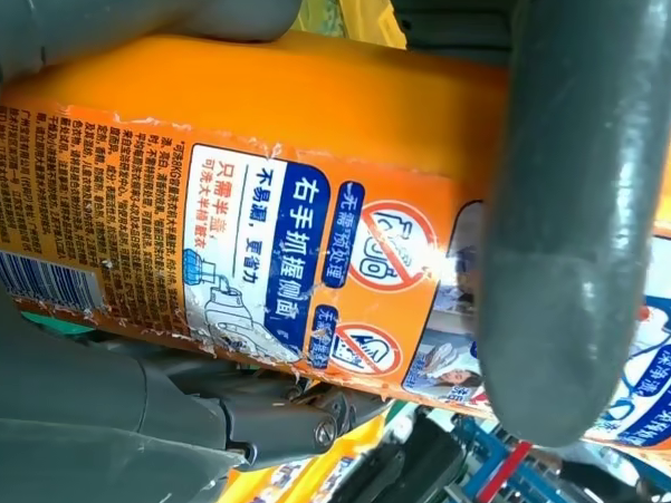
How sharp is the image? The printed text in the middle is fairly legible, though fine details look somewhat soft.
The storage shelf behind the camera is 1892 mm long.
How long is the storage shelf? 1892 mm
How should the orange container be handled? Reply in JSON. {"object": "orange container", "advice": "grip it firmly around the body without squeezing hard, and keep it steady"}
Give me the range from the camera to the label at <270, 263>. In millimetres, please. ~85 millimetres
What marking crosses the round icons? A red diagonal line
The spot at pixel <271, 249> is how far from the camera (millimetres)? ~84 millimetres
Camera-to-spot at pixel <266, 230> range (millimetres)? ~83 millimetres
